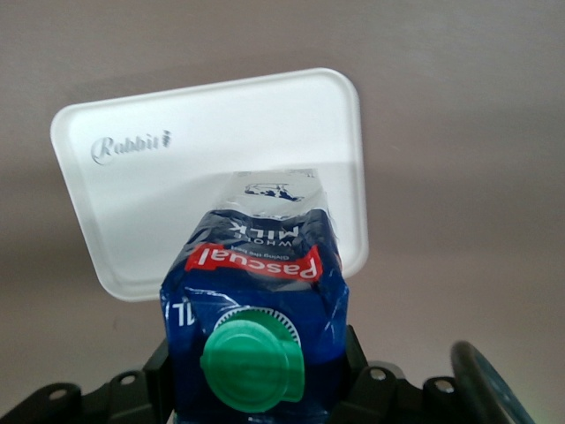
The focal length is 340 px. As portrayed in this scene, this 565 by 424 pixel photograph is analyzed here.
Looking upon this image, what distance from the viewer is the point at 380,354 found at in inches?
16.87

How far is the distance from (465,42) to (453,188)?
0.141m

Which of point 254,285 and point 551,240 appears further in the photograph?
point 551,240

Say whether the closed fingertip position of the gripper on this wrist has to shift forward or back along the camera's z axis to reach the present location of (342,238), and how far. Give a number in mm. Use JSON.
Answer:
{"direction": "forward", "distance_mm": 210}

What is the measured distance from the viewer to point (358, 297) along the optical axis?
402 mm

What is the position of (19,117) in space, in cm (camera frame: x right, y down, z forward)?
(-26.6, -9.7, 34.0)

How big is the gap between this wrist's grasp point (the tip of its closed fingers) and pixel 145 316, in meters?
0.300

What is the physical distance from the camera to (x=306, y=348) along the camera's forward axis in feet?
0.399

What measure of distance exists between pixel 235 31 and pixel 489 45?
0.781 feet

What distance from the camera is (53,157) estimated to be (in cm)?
35.1

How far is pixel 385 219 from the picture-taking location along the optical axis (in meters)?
0.371

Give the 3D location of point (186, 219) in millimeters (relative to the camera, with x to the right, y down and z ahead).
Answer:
(-106, 7, 368)

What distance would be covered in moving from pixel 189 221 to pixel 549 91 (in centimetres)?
38.4

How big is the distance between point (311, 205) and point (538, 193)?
0.976 ft

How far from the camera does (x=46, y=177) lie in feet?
1.174

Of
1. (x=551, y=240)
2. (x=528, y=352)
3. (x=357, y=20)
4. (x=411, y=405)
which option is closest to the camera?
(x=411, y=405)

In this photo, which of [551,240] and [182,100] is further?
[551,240]

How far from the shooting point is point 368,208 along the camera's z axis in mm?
368

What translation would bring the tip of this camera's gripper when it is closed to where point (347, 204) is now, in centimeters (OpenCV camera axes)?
(7.7, -6.9, 19.8)

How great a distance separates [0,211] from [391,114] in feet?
1.407

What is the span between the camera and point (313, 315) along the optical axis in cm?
12.1

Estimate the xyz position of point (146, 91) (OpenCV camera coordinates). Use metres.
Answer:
(-0.134, -0.119, 0.331)

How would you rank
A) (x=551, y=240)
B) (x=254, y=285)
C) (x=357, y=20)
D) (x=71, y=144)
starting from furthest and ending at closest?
(x=551, y=240), (x=71, y=144), (x=357, y=20), (x=254, y=285)

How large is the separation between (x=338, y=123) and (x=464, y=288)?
24.5cm

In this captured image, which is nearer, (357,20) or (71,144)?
(357,20)

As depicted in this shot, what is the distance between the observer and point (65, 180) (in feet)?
1.146

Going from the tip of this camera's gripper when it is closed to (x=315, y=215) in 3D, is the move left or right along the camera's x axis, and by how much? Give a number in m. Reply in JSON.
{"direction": "right", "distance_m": 0.028}
